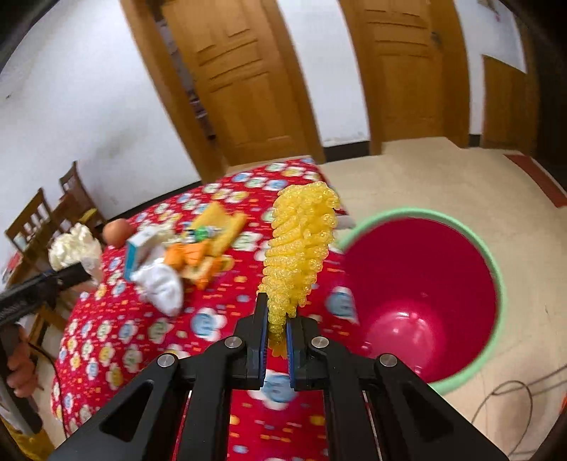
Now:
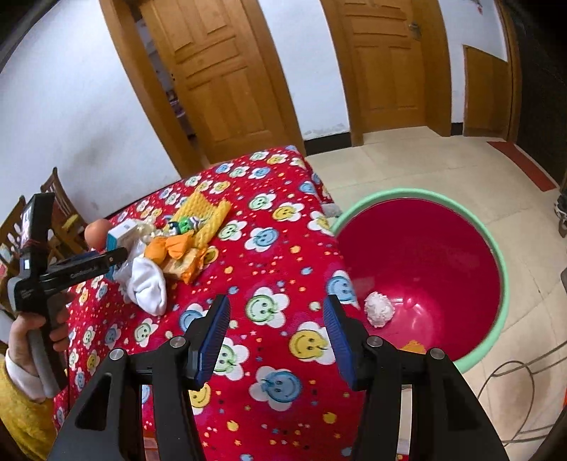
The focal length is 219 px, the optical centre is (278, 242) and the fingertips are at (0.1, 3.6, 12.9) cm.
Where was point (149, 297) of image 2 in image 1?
[166, 299]
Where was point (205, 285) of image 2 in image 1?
[217, 291]
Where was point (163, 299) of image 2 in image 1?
[179, 302]
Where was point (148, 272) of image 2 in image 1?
[166, 277]
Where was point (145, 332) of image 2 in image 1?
[158, 330]
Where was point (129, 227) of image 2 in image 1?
[149, 235]
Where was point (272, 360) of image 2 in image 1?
[273, 364]
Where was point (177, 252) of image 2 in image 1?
[194, 259]
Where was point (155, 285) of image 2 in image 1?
[172, 289]
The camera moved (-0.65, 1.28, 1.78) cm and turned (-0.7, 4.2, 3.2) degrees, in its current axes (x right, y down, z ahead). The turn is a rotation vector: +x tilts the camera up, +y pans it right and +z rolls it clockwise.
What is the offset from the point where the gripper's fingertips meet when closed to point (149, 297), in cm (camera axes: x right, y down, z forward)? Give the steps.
In image 1: (166, 299)
Lens distortion: too large to triangulate
Depth ≈ 19.4 cm
Right of the camera ≈ -13.4 cm
Down from the camera ≈ 5.7 cm
From the fingertips = (right, down, depth) − fingertips = (-13.4, 5.7, 19.4) − (0.1, 3.6, 12.9) = (-13.5, 2.1, 6.5) cm
Between the fingers? no
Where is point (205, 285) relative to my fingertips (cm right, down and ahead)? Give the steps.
In image 1: (217, 291)
Lens distortion: small
Without the rotation = (217, 291) rotated by (0.7, -4.2, -3.2) degrees = (202, 293)
Disparity in y = 293 − 285 = 8 px, too small to triangulate
Depth ≈ 22.2 cm
Right of the camera ≈ -7.8 cm
Down from the camera ≈ 4.6 cm
From the fingertips = (right, down, depth) − fingertips = (-7.8, 4.6, 22.2) − (0.1, 3.6, 12.9) = (-7.9, 1.0, 9.3) cm
Between the fingers? no
